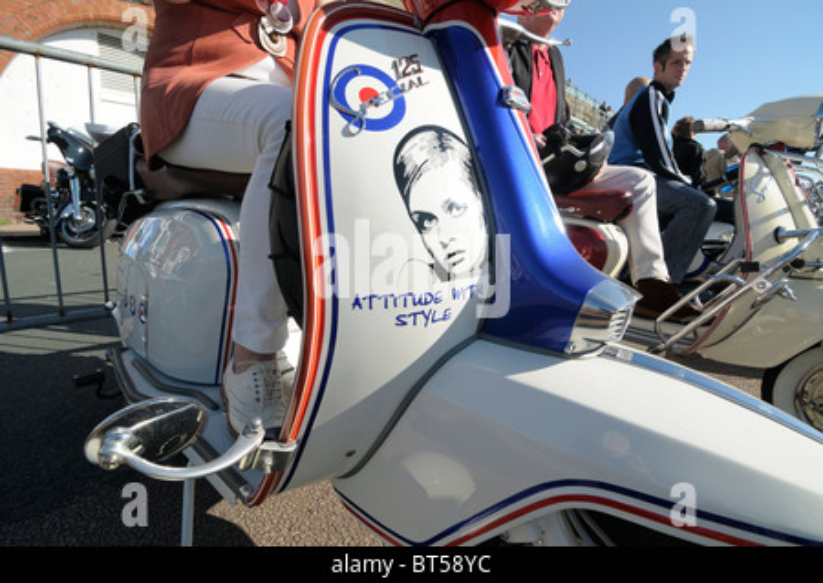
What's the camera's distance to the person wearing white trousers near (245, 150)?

~105.6 cm

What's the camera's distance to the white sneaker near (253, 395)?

~98.6 cm

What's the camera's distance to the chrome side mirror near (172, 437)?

~84.0 cm

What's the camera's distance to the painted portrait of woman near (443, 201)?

~88.5 cm

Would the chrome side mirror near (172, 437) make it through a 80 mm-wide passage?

no

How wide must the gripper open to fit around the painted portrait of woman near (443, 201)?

~11.7 cm

